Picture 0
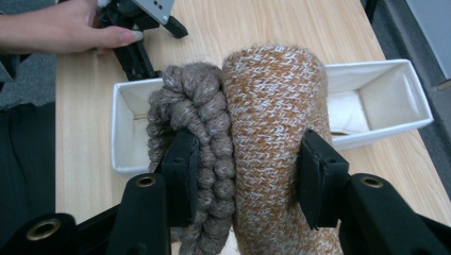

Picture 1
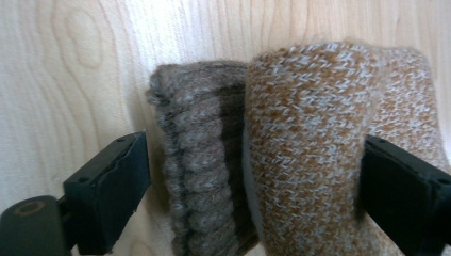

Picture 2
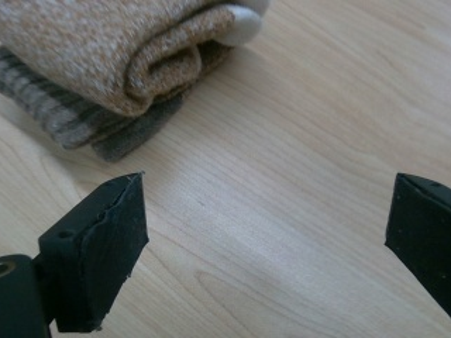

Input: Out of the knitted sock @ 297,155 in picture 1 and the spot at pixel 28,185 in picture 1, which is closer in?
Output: The knitted sock @ 297,155 in picture 1
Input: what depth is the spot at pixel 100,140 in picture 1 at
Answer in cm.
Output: 10.3 centimeters
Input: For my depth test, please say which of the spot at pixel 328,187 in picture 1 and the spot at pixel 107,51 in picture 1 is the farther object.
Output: The spot at pixel 107,51 in picture 1
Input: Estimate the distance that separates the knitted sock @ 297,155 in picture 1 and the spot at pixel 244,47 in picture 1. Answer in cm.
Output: 8.7 centimeters
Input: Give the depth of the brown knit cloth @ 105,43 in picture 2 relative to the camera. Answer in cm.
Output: 12.6 centimeters
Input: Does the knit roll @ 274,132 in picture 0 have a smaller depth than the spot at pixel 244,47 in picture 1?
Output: Yes
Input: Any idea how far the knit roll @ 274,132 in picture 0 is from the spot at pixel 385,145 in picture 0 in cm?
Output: 40.7 centimeters
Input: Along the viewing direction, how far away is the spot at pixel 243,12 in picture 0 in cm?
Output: 42.9 centimeters
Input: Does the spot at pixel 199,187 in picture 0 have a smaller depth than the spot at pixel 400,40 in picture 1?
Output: Yes
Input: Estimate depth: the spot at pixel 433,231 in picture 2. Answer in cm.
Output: 7.5 centimeters
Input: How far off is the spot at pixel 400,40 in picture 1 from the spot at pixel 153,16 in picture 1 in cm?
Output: 19.5 centimeters
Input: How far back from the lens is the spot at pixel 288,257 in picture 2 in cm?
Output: 17.7 centimeters
